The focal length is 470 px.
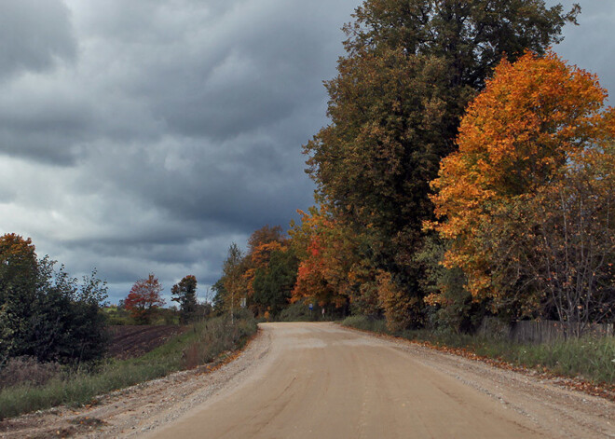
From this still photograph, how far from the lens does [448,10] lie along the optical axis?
24203 millimetres

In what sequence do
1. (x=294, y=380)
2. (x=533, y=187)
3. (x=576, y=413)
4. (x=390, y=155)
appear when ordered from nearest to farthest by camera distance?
1. (x=576, y=413)
2. (x=294, y=380)
3. (x=533, y=187)
4. (x=390, y=155)

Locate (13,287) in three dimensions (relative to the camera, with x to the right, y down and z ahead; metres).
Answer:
(-10.55, 2.44, 16.98)

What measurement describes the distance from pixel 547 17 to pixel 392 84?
10007mm

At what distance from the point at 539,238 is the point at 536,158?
11.5 feet

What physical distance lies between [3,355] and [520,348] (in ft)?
54.4

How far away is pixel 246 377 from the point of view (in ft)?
40.4

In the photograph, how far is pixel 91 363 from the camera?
18.2m

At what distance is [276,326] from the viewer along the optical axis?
37812 mm

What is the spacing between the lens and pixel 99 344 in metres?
19.1

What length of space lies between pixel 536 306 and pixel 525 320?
8.30ft

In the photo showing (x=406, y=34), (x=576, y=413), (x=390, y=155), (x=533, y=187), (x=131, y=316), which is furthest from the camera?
(x=131, y=316)

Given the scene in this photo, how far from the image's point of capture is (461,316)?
19.5m

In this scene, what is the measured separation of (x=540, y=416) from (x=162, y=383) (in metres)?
8.80

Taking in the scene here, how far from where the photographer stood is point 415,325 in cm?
2628

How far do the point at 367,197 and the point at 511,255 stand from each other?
9380mm

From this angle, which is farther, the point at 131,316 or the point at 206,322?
the point at 131,316

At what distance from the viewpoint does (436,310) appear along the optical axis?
22797 mm

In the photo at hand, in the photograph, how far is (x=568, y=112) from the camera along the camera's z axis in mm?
16328

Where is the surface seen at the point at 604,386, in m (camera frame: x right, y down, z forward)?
(6.28, 3.53, 10.02)

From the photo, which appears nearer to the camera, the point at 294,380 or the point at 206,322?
the point at 294,380

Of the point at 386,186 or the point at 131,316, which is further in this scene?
the point at 131,316

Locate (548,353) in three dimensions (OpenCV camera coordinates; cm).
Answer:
(657, 366, 1292)
